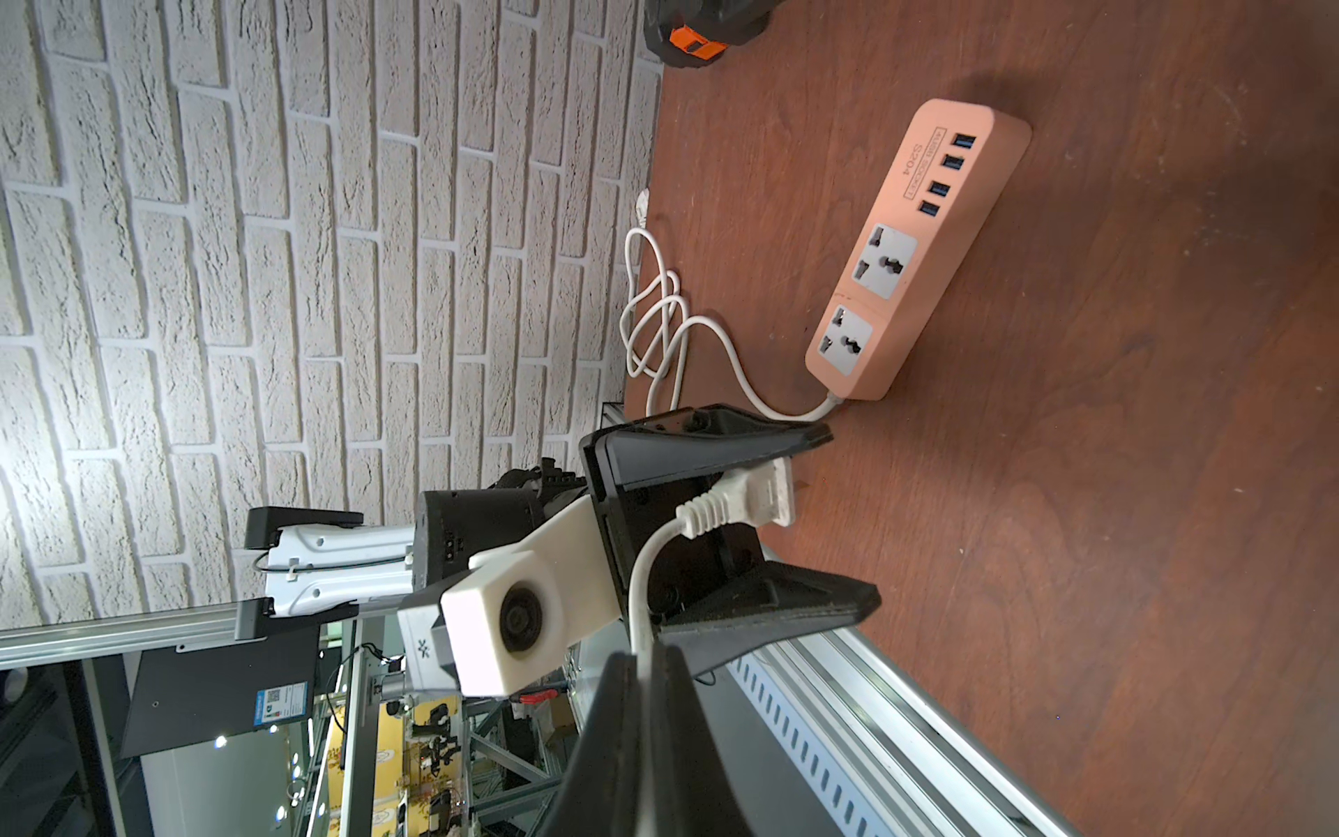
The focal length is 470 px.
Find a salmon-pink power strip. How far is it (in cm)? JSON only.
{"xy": [964, 144], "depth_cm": 23.6}
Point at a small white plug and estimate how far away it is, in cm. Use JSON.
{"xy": [750, 495], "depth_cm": 16.1}
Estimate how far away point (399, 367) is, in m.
0.636
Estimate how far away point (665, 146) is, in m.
0.595
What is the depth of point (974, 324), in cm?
26.2
